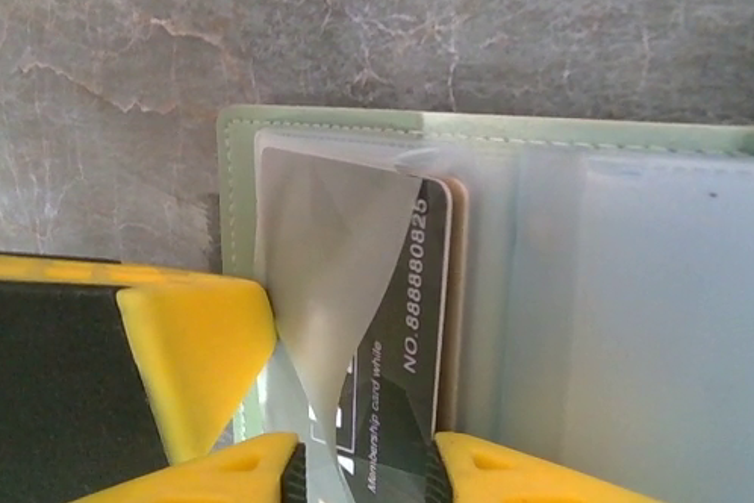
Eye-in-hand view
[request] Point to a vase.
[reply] No vase in view, so I can't say.
[request] Locate a dark credit card and estimate the distance from the camera (inches).
[reply] (395, 285), 4.0 inches
[request] Where in the image do you see the holder, and how far from the camera (in inches)?
[reply] (327, 118), 4.7 inches
